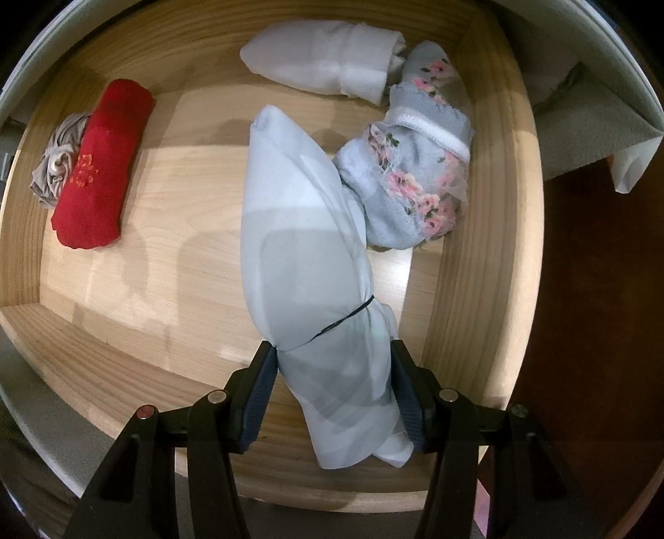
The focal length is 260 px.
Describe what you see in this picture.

A black two-fingered gripper is around a white rolled cloth tied with a dark band, in a light wooden container that also holds red, grey, white and blue floral fabric bundles.

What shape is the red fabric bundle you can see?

A rolled-up cylinder

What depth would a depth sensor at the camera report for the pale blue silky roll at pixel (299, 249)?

around 3.2 inches

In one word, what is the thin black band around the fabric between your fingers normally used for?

Fastening

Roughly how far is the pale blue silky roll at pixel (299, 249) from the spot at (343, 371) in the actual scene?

around 1.7 inches

